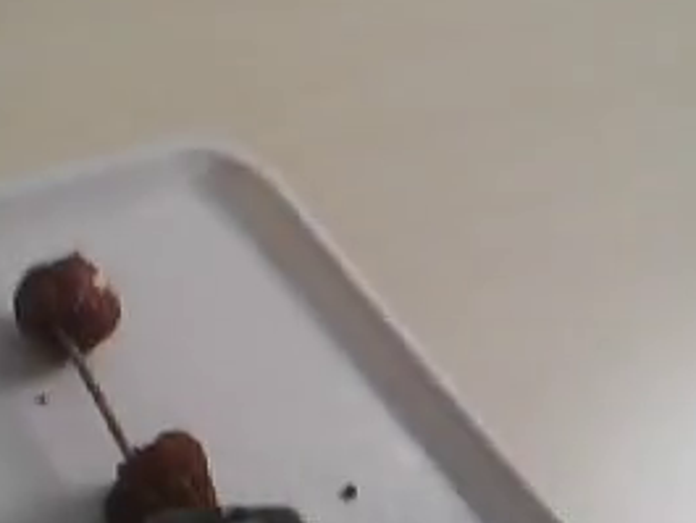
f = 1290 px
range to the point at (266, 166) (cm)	44
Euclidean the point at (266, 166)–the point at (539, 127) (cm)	14
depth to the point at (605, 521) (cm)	40
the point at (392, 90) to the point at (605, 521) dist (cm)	19
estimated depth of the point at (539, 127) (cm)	53
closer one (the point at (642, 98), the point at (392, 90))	point at (392, 90)
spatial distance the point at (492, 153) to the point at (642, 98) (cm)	11
